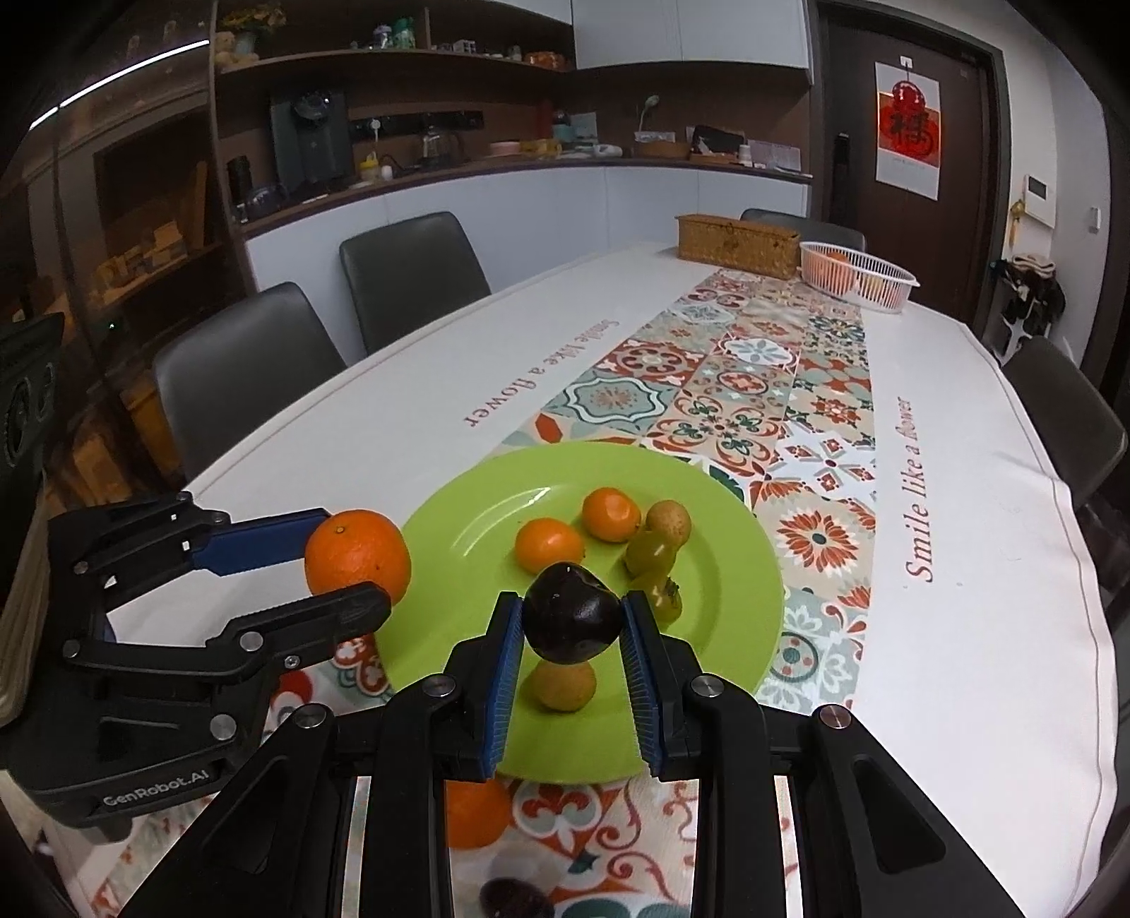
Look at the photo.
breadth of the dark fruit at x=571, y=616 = 2.6 cm
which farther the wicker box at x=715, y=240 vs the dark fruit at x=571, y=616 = the wicker box
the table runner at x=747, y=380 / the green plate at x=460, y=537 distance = 31.6 cm
